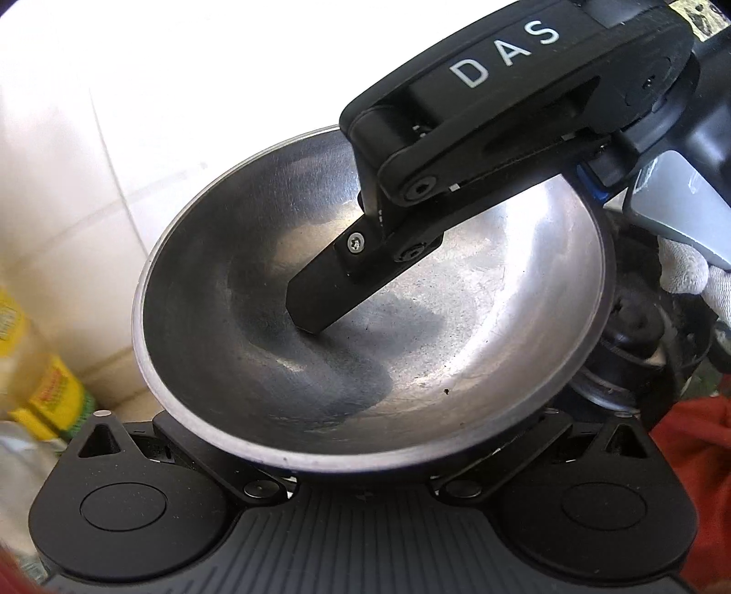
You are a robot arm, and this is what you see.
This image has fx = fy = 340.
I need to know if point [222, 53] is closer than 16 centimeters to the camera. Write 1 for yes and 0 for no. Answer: 0
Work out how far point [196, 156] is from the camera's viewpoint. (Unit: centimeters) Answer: 27.7 centimeters
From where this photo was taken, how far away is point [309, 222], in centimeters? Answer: 15.3 centimeters
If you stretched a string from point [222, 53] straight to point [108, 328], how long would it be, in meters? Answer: 0.304 meters
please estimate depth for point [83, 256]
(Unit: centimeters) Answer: 25.3 centimeters
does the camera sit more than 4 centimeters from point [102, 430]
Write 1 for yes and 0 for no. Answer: 1
